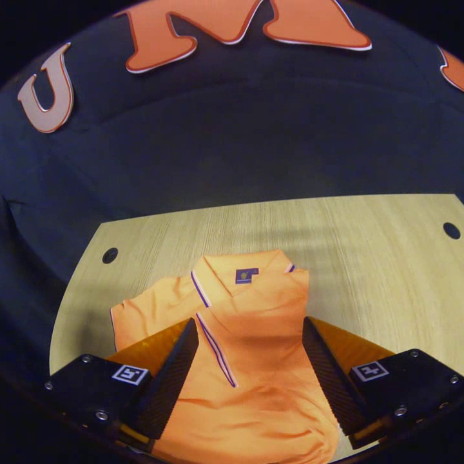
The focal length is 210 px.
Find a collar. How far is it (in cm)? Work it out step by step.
Location: (212, 272)
Edges: (194, 287), (278, 249)
Apparent span = sqrt((278 - 194)^2 + (287 - 249)^2) = 92 px
Physical span ≈ 17.4 cm
Depth = focal length * physical span / apparent span = 210 * 17.4 / 92 = 39.7 cm
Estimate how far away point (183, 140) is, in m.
0.337
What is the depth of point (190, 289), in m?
0.357
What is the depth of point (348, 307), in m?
0.286
